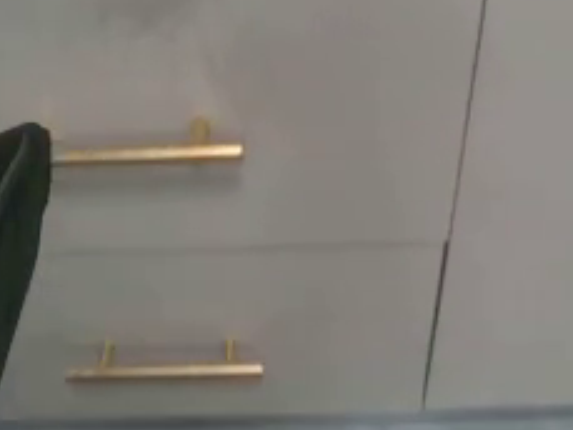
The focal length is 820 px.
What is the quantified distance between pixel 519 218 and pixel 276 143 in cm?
16.8

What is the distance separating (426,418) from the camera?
0.726 metres

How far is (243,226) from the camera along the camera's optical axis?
509mm

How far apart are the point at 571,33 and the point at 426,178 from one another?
121 mm

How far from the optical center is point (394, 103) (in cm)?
43.3

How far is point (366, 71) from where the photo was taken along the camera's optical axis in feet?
1.365

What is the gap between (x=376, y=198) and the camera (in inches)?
19.40

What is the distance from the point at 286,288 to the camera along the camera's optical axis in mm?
561

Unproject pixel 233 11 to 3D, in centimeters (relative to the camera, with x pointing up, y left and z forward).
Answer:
(9.7, 2.5, 38.5)

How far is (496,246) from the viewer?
535 mm

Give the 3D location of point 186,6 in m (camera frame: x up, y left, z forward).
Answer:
(0.099, 0.047, 0.382)

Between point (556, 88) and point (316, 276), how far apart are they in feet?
0.672

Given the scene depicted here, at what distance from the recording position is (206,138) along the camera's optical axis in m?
0.449

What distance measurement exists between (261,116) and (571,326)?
1.043 ft
